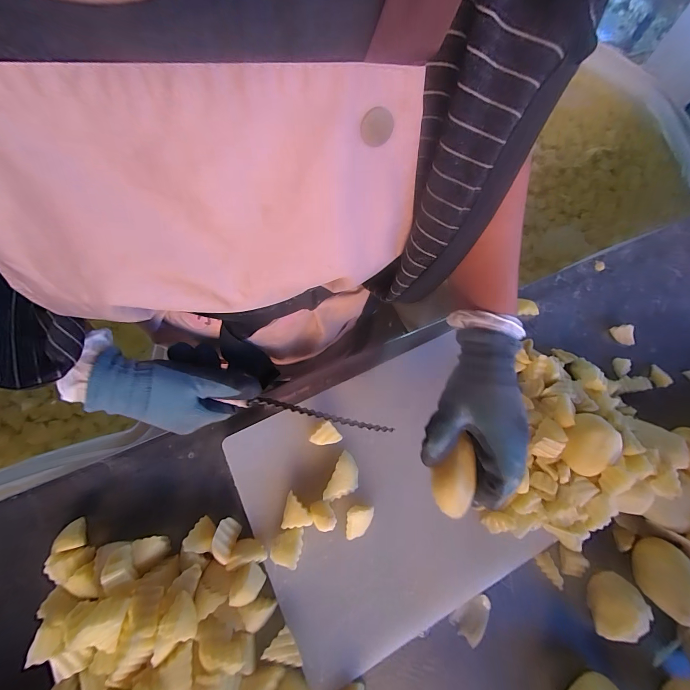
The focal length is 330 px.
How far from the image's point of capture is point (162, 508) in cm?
35.3

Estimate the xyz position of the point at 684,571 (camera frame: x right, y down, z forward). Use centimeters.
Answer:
(33.1, 22.1, 32.0)

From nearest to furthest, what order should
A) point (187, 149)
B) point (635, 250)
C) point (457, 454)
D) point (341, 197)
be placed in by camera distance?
point (187, 149)
point (341, 197)
point (457, 454)
point (635, 250)

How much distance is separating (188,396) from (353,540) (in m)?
0.220

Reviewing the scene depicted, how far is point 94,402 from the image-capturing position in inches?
10.31

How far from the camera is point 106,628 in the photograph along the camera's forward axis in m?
0.271

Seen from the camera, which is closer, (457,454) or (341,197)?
(341,197)

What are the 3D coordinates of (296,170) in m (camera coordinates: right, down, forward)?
(-0.023, -0.082, 0.155)

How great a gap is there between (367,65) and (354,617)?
1.355 ft

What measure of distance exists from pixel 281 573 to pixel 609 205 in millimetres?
1008

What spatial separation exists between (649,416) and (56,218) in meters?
0.586

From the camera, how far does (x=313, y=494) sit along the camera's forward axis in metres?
0.346

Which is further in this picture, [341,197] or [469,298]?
[469,298]

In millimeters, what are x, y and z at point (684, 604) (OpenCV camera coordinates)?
(317, 243, 306)

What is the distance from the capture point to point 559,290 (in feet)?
1.536

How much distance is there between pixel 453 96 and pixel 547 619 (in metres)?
0.464

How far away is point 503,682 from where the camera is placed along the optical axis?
1.031ft

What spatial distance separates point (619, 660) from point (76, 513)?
580 mm

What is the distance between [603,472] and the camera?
1.101 feet

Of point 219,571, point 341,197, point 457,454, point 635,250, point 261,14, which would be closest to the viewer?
point 261,14

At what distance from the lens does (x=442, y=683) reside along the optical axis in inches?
12.24

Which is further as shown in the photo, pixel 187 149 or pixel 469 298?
pixel 469 298

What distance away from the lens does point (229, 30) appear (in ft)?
0.393
